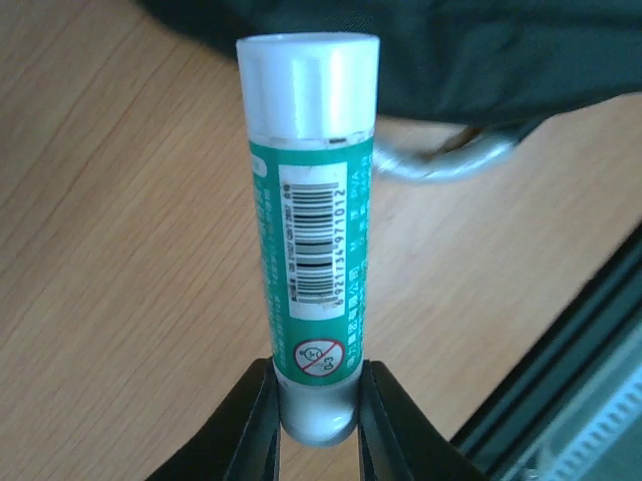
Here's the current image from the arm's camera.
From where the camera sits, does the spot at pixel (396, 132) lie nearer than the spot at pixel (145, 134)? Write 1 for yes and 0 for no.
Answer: 0
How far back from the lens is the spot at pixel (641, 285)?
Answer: 29.5cm
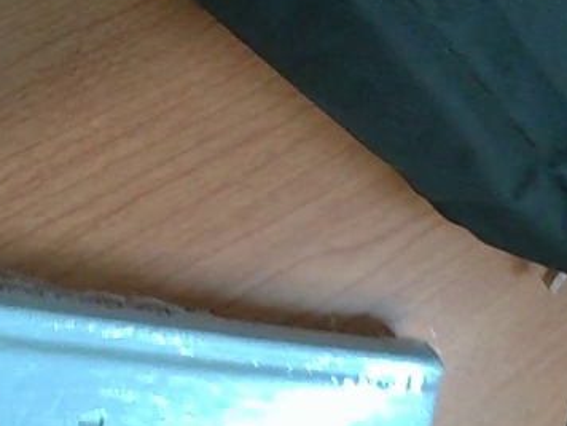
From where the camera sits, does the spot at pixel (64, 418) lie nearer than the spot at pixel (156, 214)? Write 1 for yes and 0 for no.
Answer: 1
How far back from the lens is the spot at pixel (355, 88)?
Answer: 15.3cm
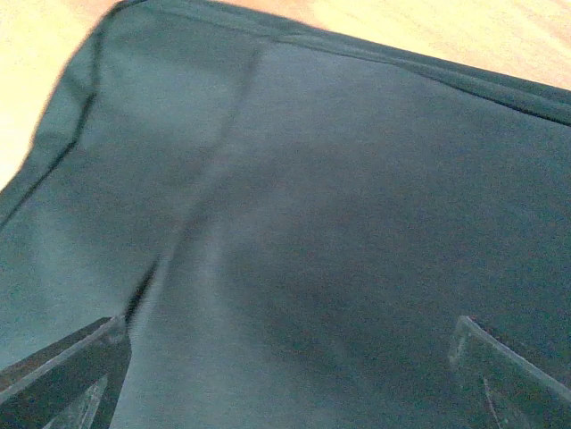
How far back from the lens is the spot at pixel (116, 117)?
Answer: 21.7cm
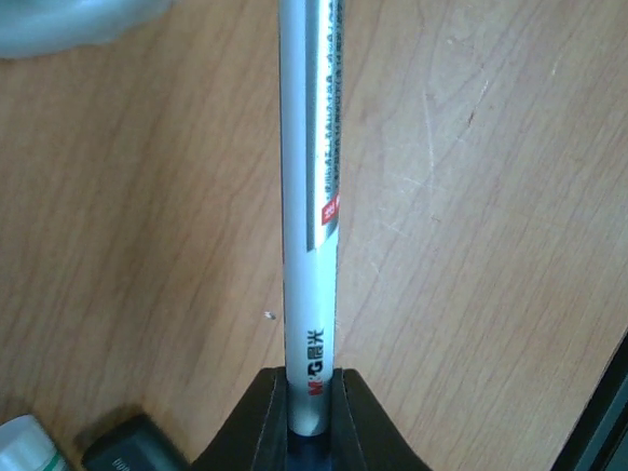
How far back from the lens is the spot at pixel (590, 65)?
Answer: 15.8cm
